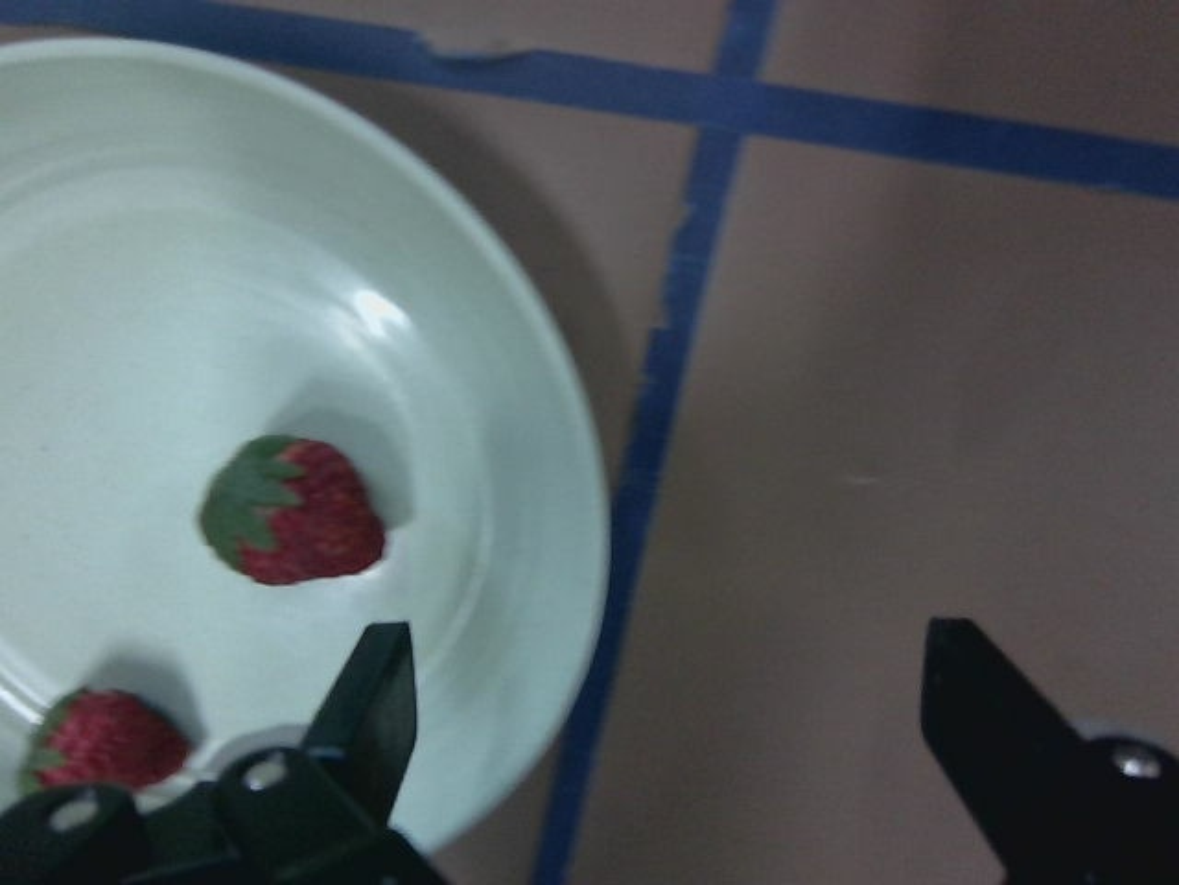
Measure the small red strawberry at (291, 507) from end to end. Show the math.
Physical span ≈ 3.6 cm
Endpoints: (201, 522), (365, 495)
Span in pixels = sqrt((365 - 201)^2 + (522 - 495)^2) = 166 px
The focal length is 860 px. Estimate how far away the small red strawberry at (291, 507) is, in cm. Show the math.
Distance = focal length * physical span / span in pixels = 860 * 3.6 / 166 = 18.7 cm
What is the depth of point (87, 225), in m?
0.18
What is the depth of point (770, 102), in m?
0.17
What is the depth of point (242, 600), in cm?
20.8
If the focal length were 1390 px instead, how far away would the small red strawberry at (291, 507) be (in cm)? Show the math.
Distance = focal length * physical span / span in pixels = 1390 * 3.6 / 166 = 30.1 cm
